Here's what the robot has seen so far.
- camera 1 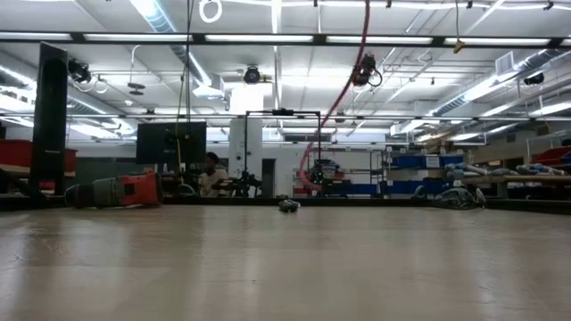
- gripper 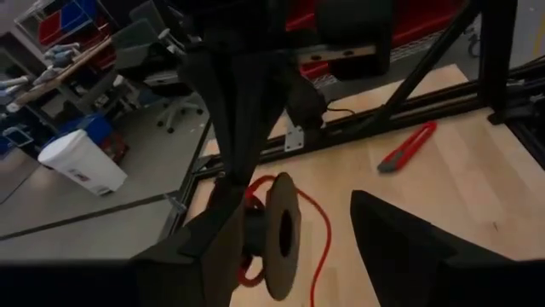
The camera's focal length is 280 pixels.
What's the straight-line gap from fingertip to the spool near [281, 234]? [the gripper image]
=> Around 1.9 inches
